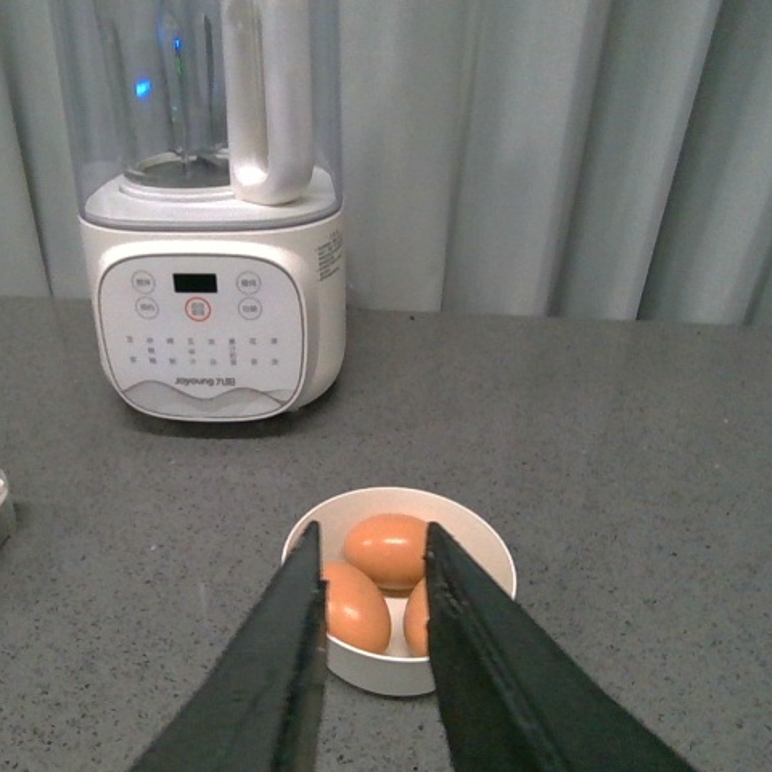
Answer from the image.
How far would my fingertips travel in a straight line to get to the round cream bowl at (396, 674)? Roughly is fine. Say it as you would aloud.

nine inches

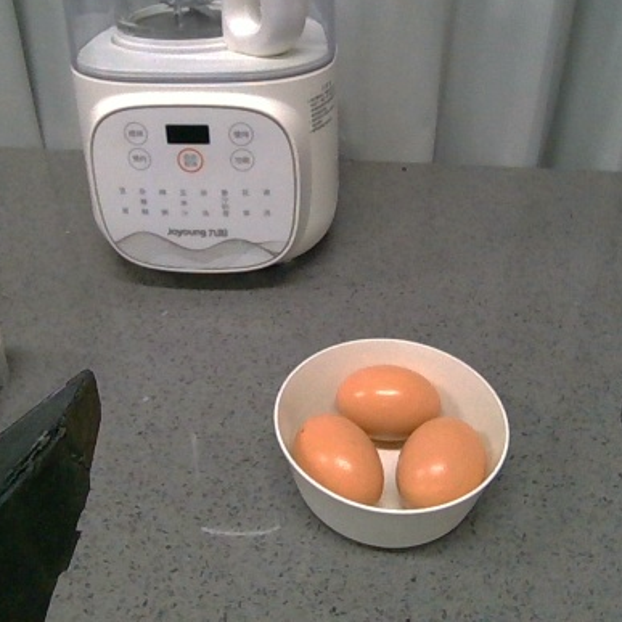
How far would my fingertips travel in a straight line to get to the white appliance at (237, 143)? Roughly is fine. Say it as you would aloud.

fourteen inches

